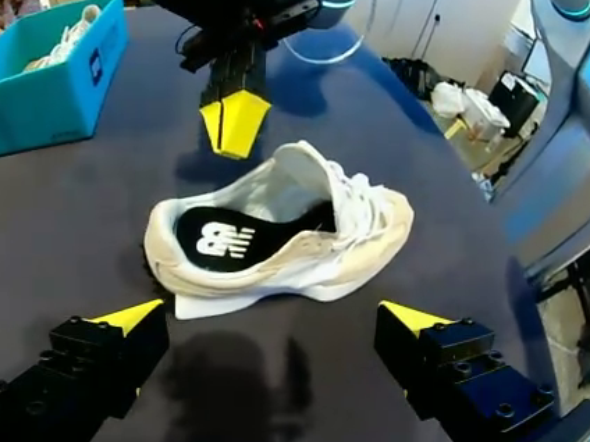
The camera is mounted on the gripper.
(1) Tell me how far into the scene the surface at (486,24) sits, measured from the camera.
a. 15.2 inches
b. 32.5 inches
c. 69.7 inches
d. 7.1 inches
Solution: c. 69.7 inches
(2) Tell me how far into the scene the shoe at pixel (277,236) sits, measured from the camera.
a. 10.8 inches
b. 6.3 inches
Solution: a. 10.8 inches
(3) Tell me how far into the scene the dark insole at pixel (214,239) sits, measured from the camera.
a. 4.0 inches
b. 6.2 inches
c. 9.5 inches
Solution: c. 9.5 inches
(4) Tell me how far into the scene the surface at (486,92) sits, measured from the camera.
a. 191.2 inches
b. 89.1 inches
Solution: b. 89.1 inches
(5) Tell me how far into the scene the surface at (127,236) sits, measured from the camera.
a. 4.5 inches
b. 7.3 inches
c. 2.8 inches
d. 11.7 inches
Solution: d. 11.7 inches
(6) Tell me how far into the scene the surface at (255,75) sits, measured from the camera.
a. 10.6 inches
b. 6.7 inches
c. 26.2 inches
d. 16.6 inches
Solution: b. 6.7 inches
